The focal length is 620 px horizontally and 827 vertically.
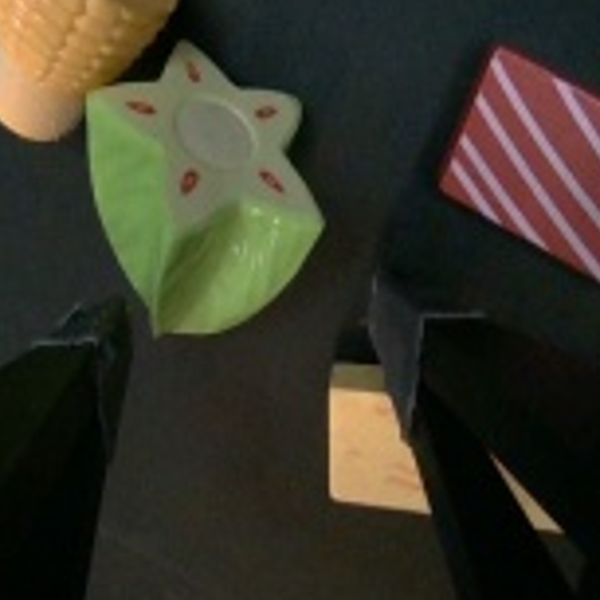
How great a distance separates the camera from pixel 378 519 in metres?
0.18

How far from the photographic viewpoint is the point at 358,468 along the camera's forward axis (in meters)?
0.17

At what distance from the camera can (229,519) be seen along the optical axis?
19.1 cm

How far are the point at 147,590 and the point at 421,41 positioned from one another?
0.16m

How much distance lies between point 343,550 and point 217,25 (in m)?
0.12

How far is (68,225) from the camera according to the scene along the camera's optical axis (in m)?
0.17

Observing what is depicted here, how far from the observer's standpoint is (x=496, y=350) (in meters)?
0.11

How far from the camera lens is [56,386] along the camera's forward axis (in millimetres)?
97

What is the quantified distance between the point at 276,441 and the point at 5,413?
9.9 cm

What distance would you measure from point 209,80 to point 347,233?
44 mm

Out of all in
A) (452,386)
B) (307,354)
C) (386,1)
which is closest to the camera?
(452,386)

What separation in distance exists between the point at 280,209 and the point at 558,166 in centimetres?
5.9

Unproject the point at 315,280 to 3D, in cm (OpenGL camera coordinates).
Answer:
(0.4, 0.4, -16.1)

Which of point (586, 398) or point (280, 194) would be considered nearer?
point (586, 398)

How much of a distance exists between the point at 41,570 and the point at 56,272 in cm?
8.8

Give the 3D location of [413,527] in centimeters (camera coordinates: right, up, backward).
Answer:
(3.1, -4.7, -17.8)

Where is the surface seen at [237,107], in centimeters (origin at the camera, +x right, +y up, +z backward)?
(-1.4, 3.3, -13.7)

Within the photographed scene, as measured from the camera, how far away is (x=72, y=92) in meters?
0.13

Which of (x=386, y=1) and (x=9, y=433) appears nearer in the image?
(x=9, y=433)

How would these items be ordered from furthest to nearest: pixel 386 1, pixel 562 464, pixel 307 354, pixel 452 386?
1. pixel 307 354
2. pixel 386 1
3. pixel 452 386
4. pixel 562 464

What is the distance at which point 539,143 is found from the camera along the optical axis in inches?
5.29

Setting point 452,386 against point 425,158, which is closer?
point 452,386

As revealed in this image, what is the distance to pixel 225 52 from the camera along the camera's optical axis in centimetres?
14.8
